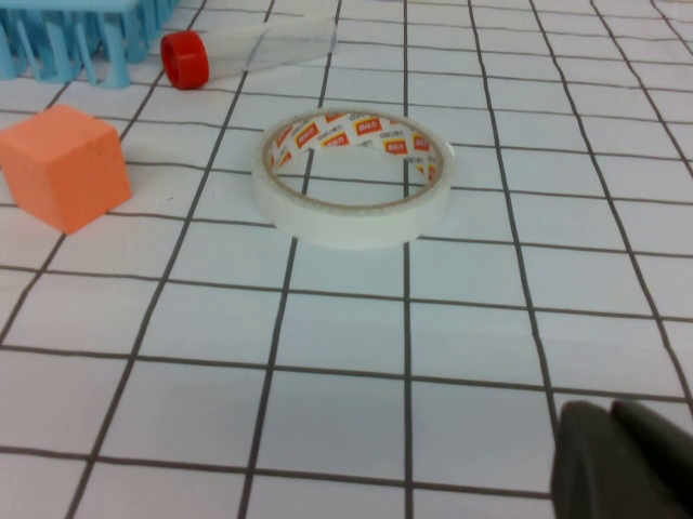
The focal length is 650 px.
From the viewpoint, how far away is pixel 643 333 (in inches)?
10.38

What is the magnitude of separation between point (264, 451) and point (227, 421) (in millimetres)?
17

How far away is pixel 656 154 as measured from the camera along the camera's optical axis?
36.9cm

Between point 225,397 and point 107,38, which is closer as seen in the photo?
point 225,397

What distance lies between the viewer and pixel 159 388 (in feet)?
0.750

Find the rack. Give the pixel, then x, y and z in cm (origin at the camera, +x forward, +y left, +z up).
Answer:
(76, 32), at (37.2, 14.7, 13.2)

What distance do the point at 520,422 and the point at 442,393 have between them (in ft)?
0.092

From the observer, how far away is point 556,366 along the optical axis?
248 mm

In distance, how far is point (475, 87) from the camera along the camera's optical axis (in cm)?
42.0

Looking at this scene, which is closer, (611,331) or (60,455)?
(60,455)

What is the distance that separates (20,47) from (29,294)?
0.200m

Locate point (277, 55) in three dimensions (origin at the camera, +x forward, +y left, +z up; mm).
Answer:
(437, 40, 141)

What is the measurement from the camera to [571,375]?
244 mm

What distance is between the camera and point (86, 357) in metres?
0.238

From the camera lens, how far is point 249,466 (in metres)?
0.208

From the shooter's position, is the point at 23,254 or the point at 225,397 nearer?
the point at 225,397

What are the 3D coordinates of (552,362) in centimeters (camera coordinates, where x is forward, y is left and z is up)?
(24.8, -8.1, -3.6)

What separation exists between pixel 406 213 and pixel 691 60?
309mm
